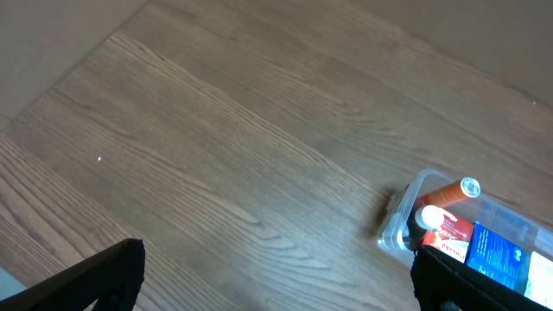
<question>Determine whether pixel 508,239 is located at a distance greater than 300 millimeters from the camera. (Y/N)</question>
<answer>Y</answer>
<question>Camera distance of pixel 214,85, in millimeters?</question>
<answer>It's about 546 millimeters away.</answer>
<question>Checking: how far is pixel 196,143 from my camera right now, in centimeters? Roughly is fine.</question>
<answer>Maybe 50 centimeters.</answer>
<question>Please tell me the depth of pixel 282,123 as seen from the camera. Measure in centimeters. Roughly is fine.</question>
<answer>I'd estimate 53 centimeters.</answer>
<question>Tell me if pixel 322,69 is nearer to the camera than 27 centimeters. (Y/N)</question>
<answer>N</answer>
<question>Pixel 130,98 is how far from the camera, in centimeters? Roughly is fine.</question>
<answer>52 centimeters.</answer>
